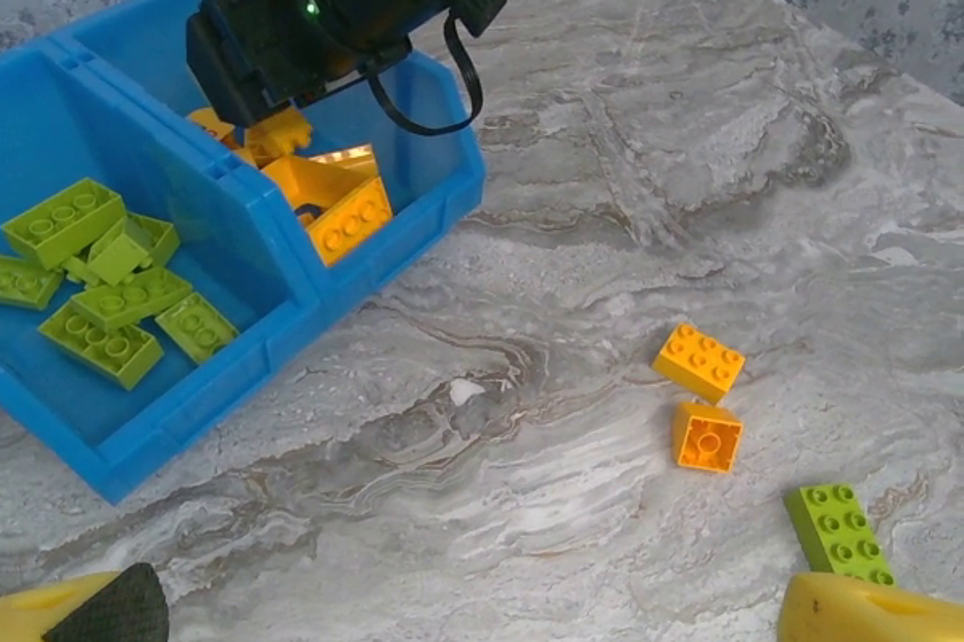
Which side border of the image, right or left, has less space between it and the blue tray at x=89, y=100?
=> Left.
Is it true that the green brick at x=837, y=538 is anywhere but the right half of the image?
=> No.
